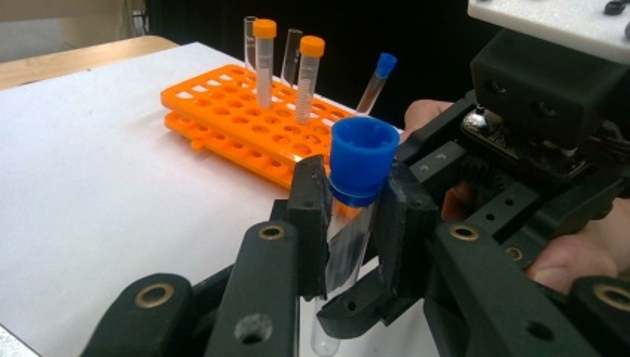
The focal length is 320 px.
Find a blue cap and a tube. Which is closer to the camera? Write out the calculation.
Blue cap: at (366, 137), depth ~ 9.3 cm
Tube: at (311, 43), depth ~ 27.4 cm
Compare the depths: 9.3 < 27.4
Closer: blue cap
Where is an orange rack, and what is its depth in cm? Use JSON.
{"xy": [254, 134], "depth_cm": 29.5}
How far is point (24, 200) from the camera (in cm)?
24.5
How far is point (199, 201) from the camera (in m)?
0.284
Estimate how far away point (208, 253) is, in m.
0.247
